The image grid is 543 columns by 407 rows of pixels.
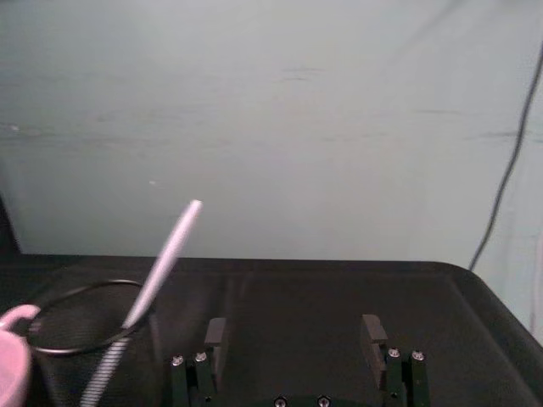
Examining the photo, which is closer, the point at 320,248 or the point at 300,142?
the point at 300,142

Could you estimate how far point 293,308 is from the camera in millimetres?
415

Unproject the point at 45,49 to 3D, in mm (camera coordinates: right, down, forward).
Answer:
(-505, -347, 741)

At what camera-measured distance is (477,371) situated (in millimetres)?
330

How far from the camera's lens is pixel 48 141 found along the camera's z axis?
2.675 ft

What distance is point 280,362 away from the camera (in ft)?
1.125

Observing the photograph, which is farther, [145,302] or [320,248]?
[320,248]

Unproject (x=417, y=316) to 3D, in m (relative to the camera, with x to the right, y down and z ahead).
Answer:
(0.178, 0.137, 0.403)

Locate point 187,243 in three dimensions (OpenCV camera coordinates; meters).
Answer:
(-0.220, 0.105, 0.880)

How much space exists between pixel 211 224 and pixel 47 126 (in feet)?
1.510

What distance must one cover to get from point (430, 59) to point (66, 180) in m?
0.901

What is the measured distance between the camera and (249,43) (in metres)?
0.706

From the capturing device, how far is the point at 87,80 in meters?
0.757

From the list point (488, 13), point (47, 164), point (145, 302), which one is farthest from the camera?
point (47, 164)

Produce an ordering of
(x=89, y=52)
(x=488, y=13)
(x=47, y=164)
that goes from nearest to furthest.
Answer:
(x=488, y=13) < (x=89, y=52) < (x=47, y=164)

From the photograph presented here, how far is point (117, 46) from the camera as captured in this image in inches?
28.60

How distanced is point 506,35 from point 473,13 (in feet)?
0.266

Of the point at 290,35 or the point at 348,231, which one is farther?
the point at 348,231

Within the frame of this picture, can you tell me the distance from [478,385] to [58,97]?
936 mm

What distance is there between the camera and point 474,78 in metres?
0.696

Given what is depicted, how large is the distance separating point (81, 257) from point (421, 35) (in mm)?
766

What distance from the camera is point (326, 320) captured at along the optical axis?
396mm

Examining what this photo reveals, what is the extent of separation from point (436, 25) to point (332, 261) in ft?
1.759
